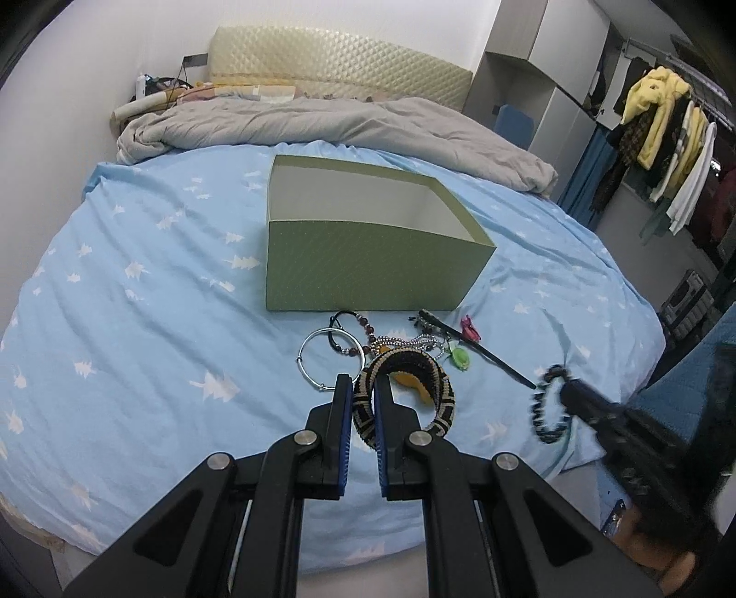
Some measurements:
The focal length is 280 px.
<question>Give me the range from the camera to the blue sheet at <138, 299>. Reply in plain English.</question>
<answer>Approximately 251 mm.</answer>
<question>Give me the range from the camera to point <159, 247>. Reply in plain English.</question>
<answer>Approximately 314 mm.</answer>
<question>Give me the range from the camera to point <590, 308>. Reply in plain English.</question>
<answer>Approximately 473 mm.</answer>
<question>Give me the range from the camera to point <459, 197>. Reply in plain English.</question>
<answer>Approximately 638 mm.</answer>
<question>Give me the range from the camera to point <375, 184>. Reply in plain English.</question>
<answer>Approximately 389 mm.</answer>
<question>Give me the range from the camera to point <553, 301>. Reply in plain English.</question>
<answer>Approximately 448 mm.</answer>
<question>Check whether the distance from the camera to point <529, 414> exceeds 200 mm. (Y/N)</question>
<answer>Y</answer>
